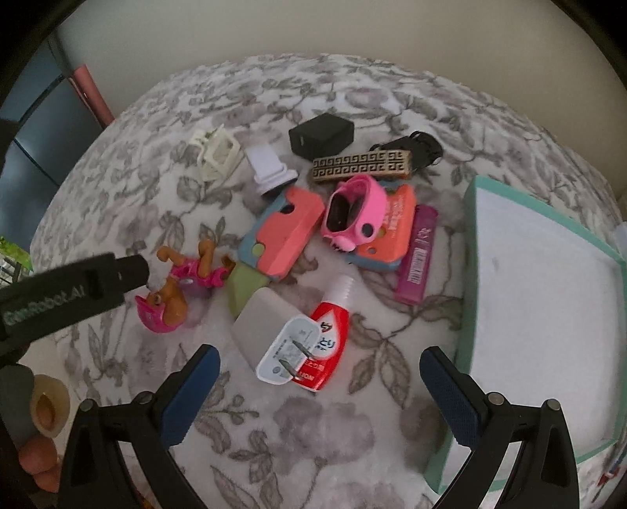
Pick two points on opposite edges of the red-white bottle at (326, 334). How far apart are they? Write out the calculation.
True size ≈ 7.3 cm
Edge pixels: (311, 390), (343, 274)
Size in the image = √((343 − 311)² + (390 − 274)²) = 120 px
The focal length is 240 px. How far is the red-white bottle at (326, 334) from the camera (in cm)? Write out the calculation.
Distance = focal length × true size / size in the image = 240 × 7.3 / 120 = 14.6 cm
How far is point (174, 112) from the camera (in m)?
0.304
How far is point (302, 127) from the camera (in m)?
0.189
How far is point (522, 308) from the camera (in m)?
0.138
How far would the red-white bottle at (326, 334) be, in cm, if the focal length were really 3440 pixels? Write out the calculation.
Distance = focal length × true size / size in the image = 3440 × 7.3 / 120 = 209.3 cm
